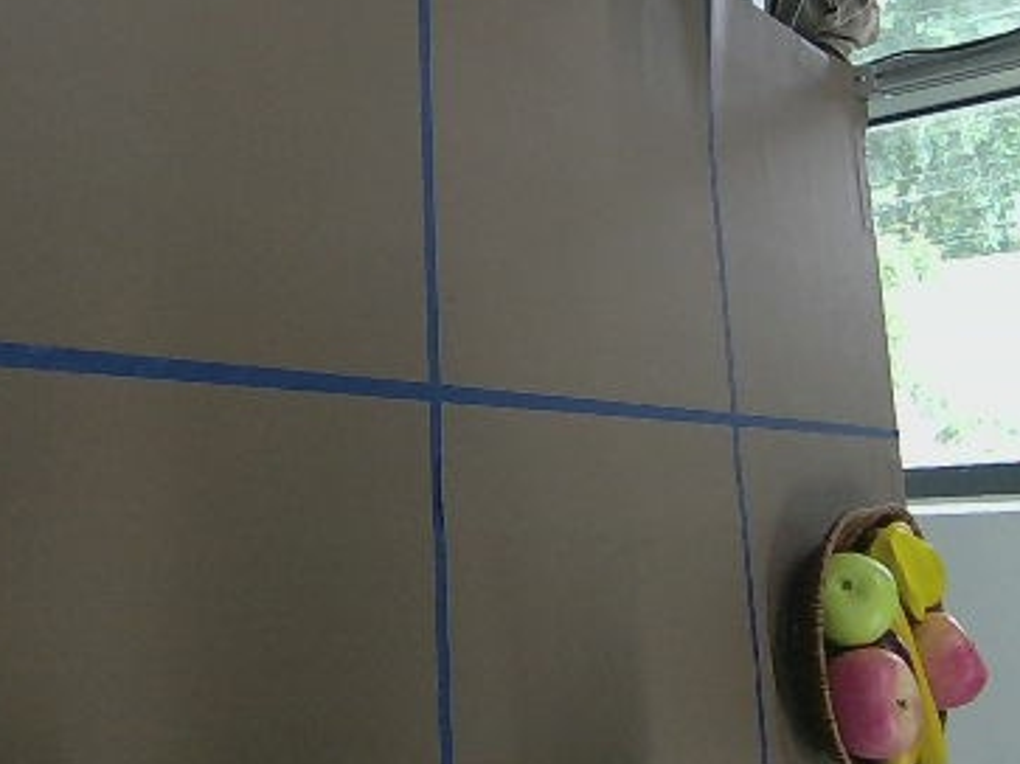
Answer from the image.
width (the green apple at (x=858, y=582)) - 6 cm
